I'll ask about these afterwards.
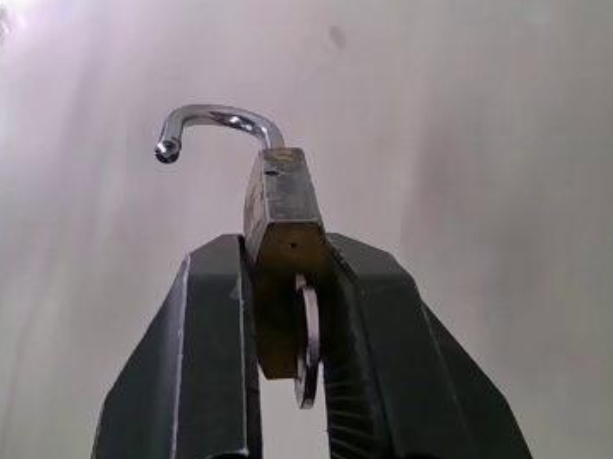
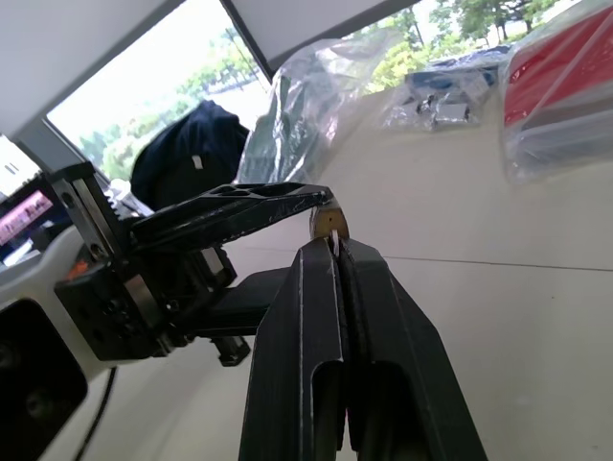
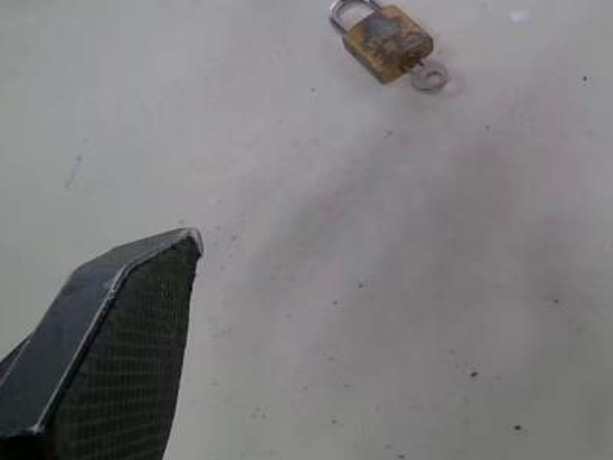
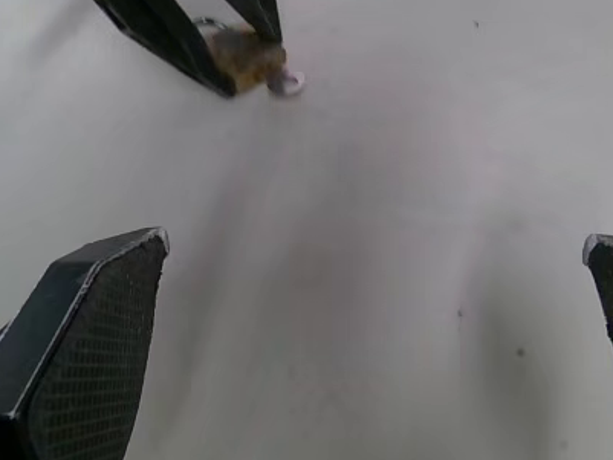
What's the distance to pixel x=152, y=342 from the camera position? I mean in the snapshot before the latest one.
Close to 8.0 cm.
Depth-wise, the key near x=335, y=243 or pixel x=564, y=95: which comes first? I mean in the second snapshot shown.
Closer: the key near x=335, y=243
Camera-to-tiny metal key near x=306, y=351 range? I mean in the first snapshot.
About 8.3 cm.
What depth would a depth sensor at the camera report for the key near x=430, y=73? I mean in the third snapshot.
The camera is 19.5 cm from the key near x=430, y=73.
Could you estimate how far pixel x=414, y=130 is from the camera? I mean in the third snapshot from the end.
Around 46.7 cm.
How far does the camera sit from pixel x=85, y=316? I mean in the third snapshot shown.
Pixel x=85, y=316 sits about 7.0 cm away.
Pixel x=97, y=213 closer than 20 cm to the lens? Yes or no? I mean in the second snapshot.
yes
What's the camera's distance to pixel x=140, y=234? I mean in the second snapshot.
It's about 13.9 cm away.
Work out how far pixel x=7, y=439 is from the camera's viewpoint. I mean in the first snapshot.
Pixel x=7, y=439 sits about 30.5 cm away.
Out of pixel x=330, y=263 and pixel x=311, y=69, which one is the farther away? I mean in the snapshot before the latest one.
Pixel x=311, y=69, I'd say.
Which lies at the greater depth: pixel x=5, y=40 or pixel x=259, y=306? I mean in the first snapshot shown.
Farther: pixel x=5, y=40
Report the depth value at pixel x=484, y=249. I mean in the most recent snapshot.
Pixel x=484, y=249 sits about 14.8 cm away.
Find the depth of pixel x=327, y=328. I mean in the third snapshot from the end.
I'd say 6.3 cm.
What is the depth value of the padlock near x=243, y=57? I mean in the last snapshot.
Roughly 18.9 cm.
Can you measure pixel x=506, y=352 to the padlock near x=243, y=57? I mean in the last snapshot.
Best guess: 11.7 cm.
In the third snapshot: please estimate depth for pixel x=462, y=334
15.2 cm, roughly.
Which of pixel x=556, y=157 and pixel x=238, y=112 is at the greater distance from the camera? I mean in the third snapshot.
The more distant is pixel x=238, y=112.
